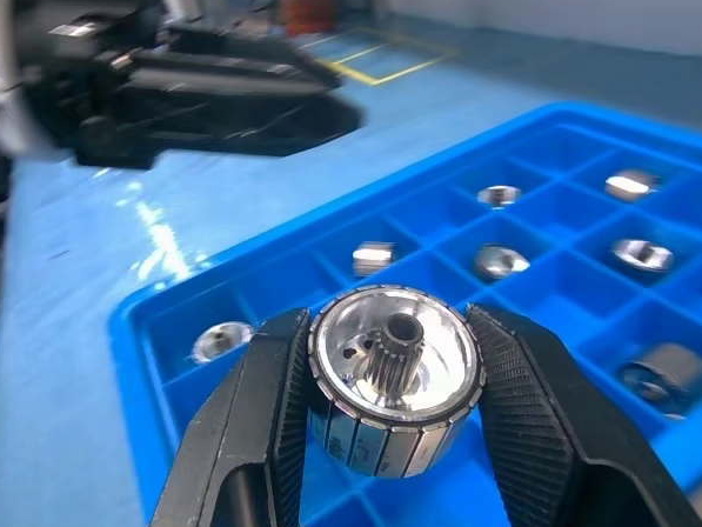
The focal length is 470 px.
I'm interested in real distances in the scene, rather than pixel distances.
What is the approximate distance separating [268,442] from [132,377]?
0.165 metres

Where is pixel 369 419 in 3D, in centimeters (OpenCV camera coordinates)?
(0.3, 2.6, 7.7)

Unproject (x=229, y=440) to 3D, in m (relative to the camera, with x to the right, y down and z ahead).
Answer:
(-0.016, 0.024, 0.062)

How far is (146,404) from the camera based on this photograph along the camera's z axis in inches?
7.31

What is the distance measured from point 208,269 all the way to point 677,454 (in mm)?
217

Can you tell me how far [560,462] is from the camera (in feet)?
0.205

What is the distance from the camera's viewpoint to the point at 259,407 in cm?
6.6

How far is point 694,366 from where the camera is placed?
0.197 m

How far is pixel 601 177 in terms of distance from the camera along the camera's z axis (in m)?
0.311

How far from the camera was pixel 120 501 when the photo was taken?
0.239m

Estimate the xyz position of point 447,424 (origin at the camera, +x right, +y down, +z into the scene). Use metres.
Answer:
(0.016, 0.027, 0.078)

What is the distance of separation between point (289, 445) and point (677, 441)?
14.3 cm

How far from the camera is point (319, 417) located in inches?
3.37

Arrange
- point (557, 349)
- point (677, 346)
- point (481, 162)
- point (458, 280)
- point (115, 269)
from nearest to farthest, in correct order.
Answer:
point (557, 349), point (677, 346), point (458, 280), point (481, 162), point (115, 269)

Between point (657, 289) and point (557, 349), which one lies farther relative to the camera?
point (657, 289)

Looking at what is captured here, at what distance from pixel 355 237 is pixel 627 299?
5.89 inches

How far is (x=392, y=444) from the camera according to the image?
7.9 cm

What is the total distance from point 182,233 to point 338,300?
0.385m

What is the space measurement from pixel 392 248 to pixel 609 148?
0.167 meters

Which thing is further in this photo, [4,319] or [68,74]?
[4,319]

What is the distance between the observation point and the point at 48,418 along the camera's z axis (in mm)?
293

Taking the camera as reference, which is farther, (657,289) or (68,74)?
(657,289)

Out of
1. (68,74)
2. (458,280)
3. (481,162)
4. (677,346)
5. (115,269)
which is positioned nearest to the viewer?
(68,74)
